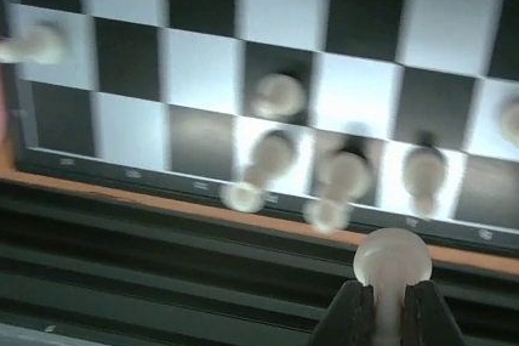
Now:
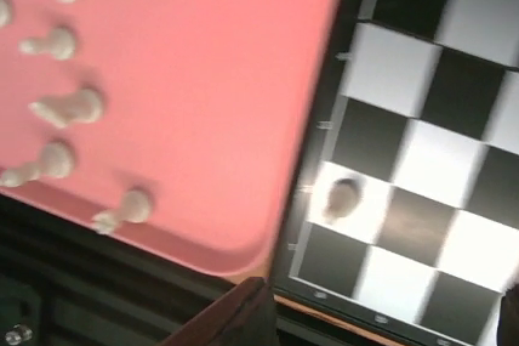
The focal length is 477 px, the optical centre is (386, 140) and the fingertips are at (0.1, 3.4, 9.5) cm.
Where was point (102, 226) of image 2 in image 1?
out of view
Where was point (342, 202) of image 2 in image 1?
[48, 48]
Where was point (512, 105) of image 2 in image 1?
out of view
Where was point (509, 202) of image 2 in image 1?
[208, 6]
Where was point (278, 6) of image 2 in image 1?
out of view
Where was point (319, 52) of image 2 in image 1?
out of view
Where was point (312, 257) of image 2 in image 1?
[44, 121]
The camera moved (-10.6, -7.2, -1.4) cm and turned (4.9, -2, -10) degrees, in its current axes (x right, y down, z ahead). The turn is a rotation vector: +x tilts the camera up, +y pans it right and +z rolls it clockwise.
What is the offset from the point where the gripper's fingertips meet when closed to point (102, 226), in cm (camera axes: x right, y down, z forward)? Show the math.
In image 1: out of view, so can't triangulate
Estimated depth ≈ 23.0 cm
Right of the camera ≈ -13.9 cm
Down from the camera ≈ 4.2 cm
Offset = (right, down, depth) − fingertips = (-13.9, 4.2, 23.0) − (0.1, 3.4, 9.5) = (-14.0, 0.8, 13.5) cm
Between the fingers? no
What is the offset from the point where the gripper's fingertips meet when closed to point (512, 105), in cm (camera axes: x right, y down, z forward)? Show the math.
In image 1: out of view, so can't triangulate
Estimated depth ≈ 19.3 cm
Right of the camera = (x − centre x) × depth / focal length = (512 − 386) × 19.3 / 477 = 5.1 cm
Down from the camera = (y − centre y) × depth / focal length = (105 − 140) × 19.3 / 477 = -1.4 cm
Offset = (right, down, depth) − fingertips = (5.1, -1.4, 19.3) − (0.1, 3.4, 9.5) = (5.0, -4.8, 9.8) cm
Between the fingers? no
